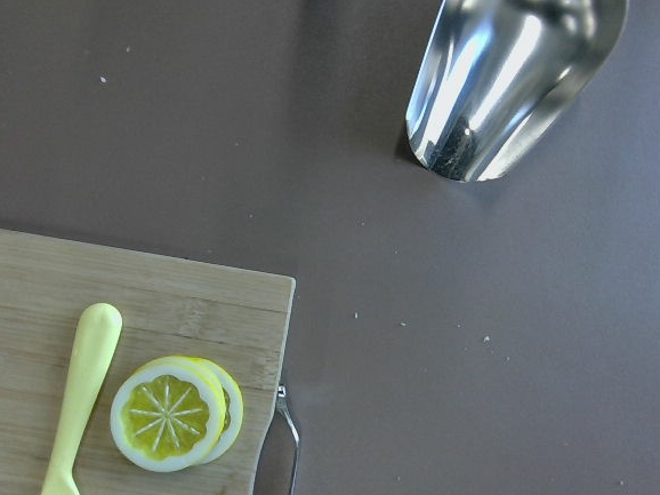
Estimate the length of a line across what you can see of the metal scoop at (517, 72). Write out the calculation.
Physical size: about 9.5 cm
Endpoints: (428, 43), (578, 93)
Size in the image = sqrt((578 - 428)^2 + (93 - 43)^2) = 158 px
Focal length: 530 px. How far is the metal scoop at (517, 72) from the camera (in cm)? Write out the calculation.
Distance = focal length * physical size / size in the image = 530 * 9.5 / 158 = 31.9 cm
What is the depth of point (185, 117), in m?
0.317
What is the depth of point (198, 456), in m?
0.282
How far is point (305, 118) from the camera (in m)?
0.320
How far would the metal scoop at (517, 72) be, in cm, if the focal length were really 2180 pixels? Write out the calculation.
Distance = focal length * physical size / size in the image = 2180 * 9.5 / 158 = 131.1 cm
